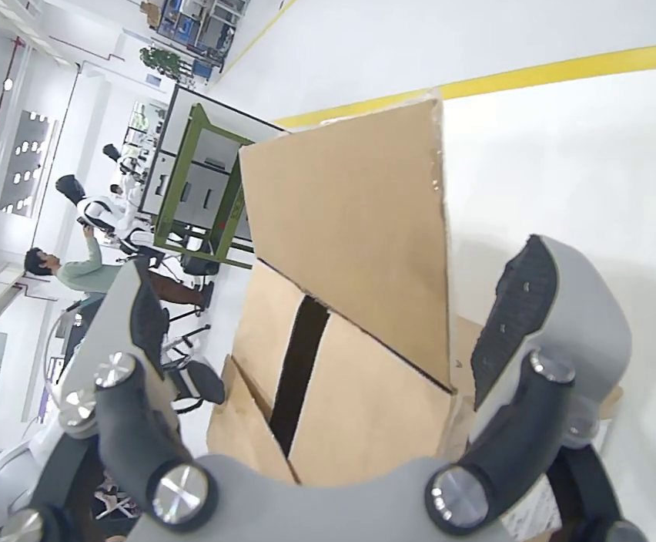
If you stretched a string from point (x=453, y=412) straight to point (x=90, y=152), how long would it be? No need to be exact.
685 cm.
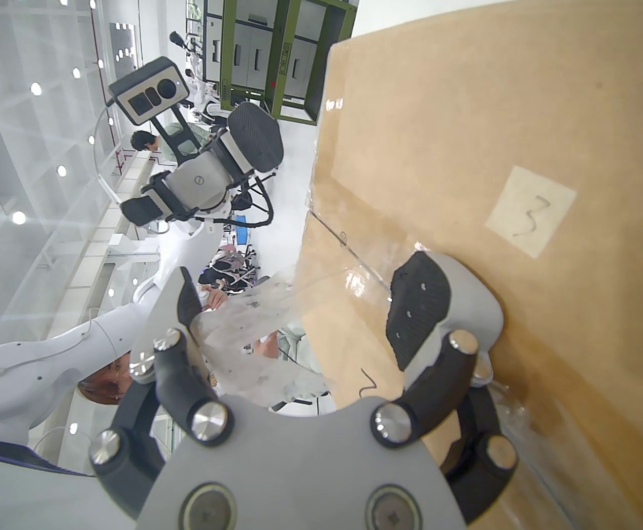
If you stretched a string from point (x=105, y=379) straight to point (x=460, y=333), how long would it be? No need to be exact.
103 cm.
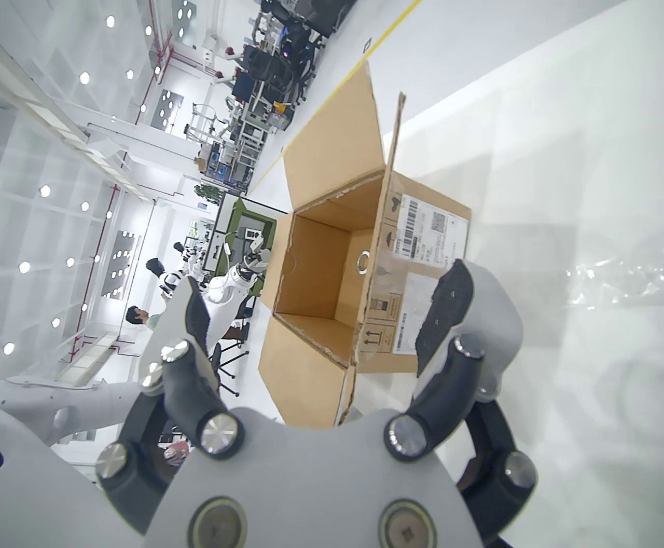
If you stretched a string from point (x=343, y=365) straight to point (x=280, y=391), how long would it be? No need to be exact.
18 cm.
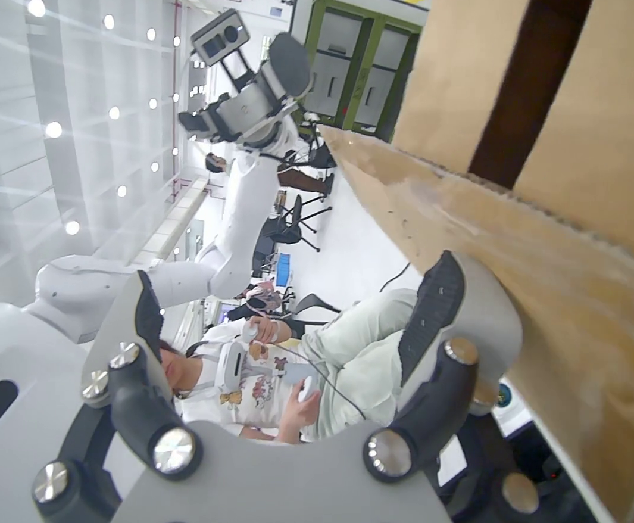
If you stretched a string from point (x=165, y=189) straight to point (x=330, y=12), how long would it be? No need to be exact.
586 cm.
